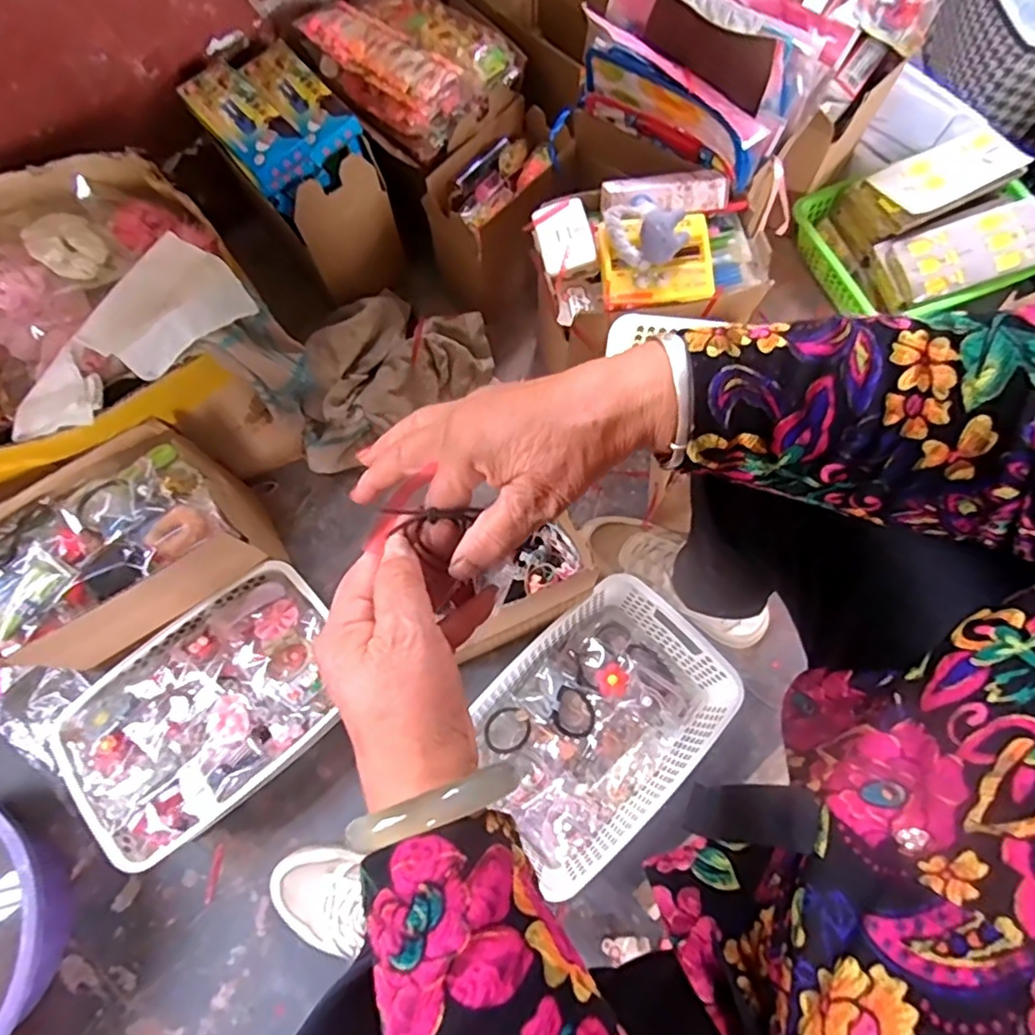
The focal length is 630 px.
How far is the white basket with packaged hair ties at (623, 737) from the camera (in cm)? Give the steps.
Edge pixels: (528, 858), (726, 659)
Physical size ≈ 30.3 cm
Size in pixels = sqrt((726 - 528)^2 + (858 - 659)^2) = 281 px
Depth = focal length * physical size / size in pixels = 630 * 30.3 / 281 = 67.9 cm
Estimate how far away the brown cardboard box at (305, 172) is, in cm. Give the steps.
Edge pixels: (218, 60), (392, 287)
Physical size ≈ 37.9 cm
Size in pixels = sqrt((392 - 218)^2 + (287 - 60)^2) = 286 px
Depth = focal length * physical size / size in pixels = 630 * 37.9 / 286 = 83.5 cm
